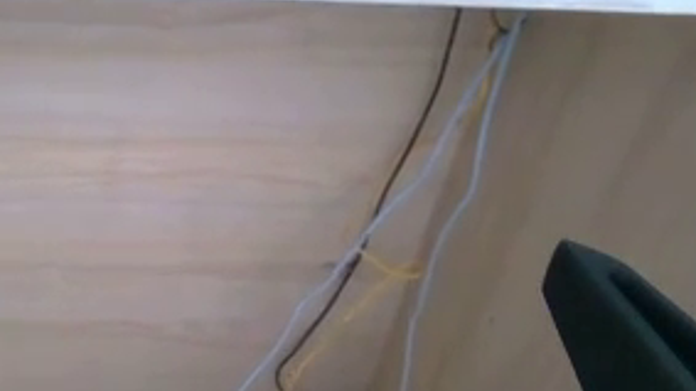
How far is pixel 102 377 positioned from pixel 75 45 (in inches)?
20.90

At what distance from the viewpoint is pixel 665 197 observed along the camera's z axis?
69.2cm

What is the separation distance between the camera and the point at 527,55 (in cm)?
88.6

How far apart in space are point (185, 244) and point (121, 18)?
31.0 centimetres

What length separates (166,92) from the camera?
88.9cm

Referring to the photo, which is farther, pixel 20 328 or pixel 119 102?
pixel 20 328

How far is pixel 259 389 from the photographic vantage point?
1.226 m

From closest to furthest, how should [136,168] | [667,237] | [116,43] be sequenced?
[667,237]
[116,43]
[136,168]

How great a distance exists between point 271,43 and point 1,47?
27.6 centimetres

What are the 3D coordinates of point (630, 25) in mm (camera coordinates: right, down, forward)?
(221, -132, 752)

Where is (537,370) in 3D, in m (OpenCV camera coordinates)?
(0.179, 0.171, 0.838)

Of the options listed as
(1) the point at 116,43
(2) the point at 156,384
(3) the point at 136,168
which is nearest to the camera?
(1) the point at 116,43

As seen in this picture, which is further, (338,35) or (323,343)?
(323,343)

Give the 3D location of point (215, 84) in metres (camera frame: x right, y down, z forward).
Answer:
(-0.142, -0.117, 0.896)

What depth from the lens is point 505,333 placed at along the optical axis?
0.898 metres

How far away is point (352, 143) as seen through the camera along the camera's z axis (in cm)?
98.3

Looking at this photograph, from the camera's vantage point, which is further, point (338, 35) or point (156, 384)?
point (156, 384)

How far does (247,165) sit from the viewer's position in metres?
0.972

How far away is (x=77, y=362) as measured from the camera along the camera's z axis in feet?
3.674

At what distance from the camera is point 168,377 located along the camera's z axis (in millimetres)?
1179

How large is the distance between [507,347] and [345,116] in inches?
11.94

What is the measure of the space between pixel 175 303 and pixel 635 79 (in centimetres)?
61.7

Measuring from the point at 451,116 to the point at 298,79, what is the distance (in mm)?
163
